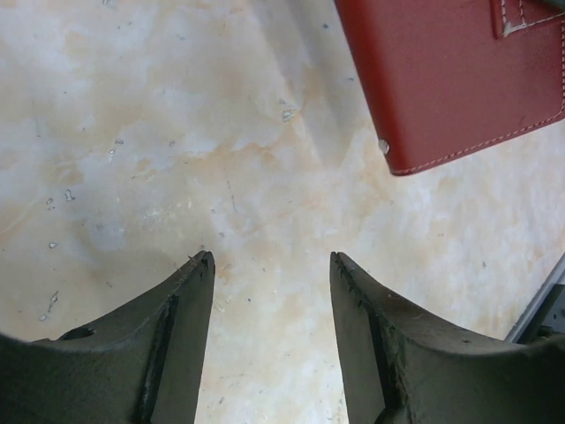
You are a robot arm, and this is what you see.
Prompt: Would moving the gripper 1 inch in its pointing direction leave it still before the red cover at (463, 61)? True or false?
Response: true

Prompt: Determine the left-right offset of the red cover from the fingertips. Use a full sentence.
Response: The lateral offset of the red cover from the gripper fingertips is 3.1 inches right.

